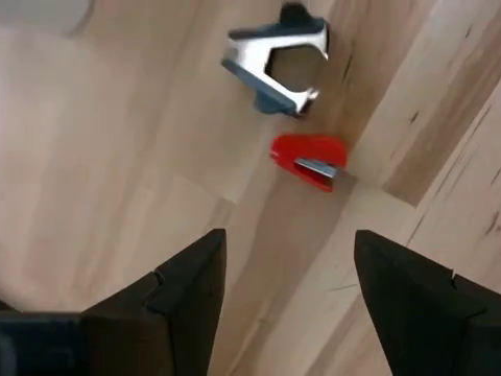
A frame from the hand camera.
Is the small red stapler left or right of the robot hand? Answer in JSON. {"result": "right"}
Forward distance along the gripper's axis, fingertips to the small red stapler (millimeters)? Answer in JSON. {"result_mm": 72}
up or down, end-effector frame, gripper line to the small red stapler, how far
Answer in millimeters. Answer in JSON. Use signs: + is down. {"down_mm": -14}
